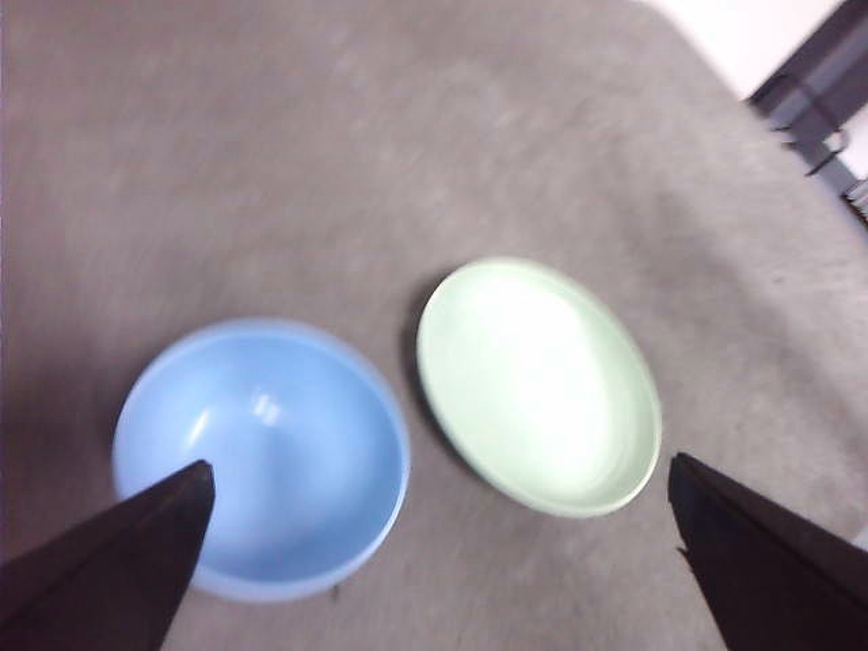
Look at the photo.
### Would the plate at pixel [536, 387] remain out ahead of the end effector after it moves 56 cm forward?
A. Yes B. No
B

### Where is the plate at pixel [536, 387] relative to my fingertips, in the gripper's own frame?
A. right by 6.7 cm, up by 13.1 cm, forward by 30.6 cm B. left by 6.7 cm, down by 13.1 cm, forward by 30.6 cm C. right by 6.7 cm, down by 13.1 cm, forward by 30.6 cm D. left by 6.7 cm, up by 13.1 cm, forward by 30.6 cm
C

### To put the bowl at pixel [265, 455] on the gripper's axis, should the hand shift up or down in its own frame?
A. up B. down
B

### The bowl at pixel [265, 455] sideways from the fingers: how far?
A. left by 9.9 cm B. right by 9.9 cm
A

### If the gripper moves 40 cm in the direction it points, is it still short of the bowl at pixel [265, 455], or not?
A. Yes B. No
B

